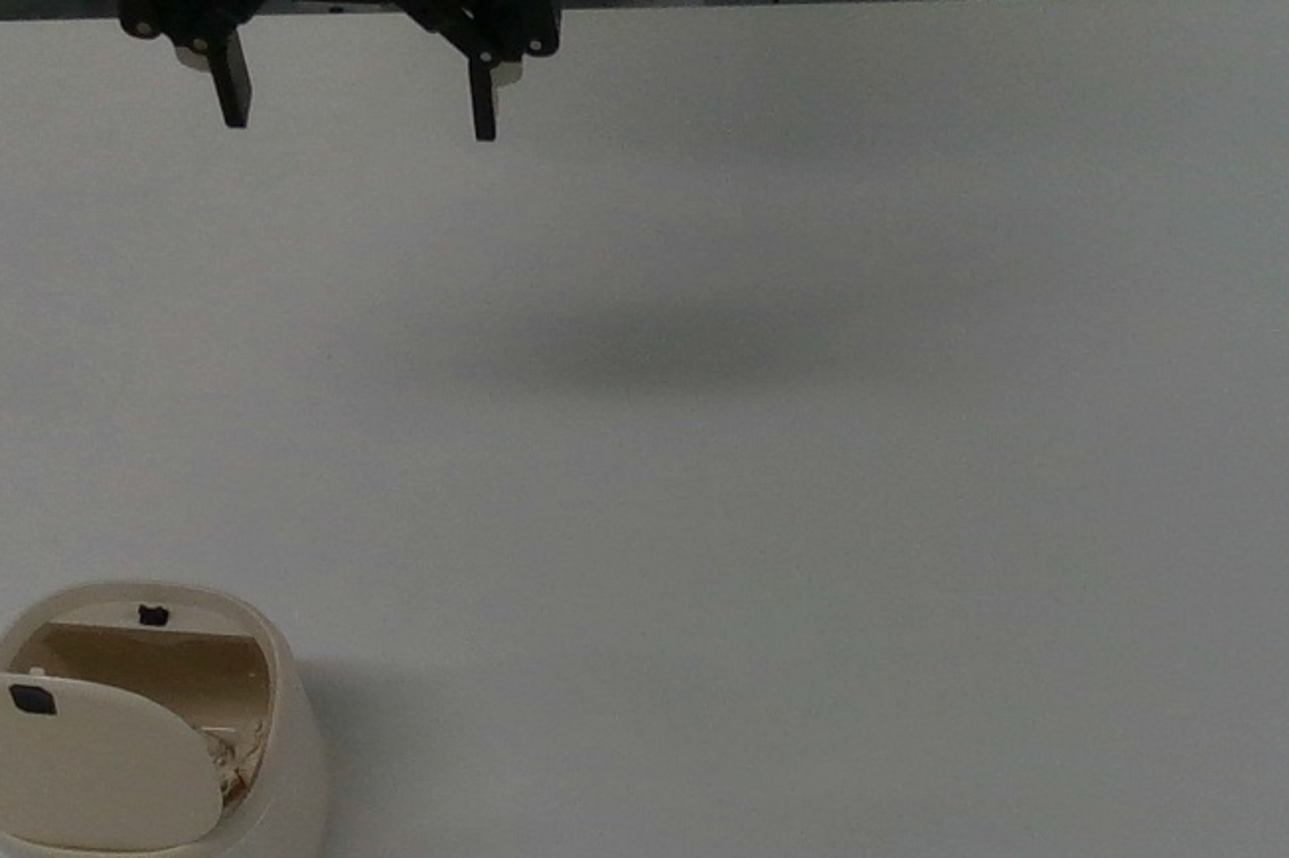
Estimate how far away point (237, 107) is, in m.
0.650
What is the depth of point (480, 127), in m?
0.656
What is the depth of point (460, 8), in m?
0.609
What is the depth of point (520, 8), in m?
0.605
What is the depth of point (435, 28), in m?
0.607
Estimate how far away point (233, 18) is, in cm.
60.4
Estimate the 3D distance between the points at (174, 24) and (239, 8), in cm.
3.4
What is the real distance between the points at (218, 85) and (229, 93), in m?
0.005
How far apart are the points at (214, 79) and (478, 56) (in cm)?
10.1
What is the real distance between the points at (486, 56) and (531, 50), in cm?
1.7
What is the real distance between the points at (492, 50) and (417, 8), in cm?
3.2
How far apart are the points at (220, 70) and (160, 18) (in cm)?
2.8
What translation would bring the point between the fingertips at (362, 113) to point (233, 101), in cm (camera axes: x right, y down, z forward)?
-4.4, 0.1, -1.7
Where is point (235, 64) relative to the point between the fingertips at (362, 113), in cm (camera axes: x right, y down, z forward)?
-4.3, -1.3, -1.8
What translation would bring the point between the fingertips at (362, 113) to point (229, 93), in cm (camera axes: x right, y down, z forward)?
-4.4, 0.0, -2.2
